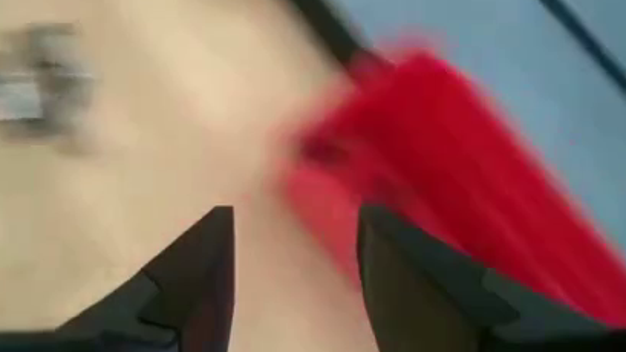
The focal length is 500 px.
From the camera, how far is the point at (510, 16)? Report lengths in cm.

I'd estimate 141.0 cm.

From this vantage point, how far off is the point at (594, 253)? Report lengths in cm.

Roughly 30.0 cm.

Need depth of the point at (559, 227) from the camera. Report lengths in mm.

Depth: 301 mm.

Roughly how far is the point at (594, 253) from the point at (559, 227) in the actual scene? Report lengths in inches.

Estimated: 0.9 in.

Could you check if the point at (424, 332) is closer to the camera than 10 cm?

Yes.

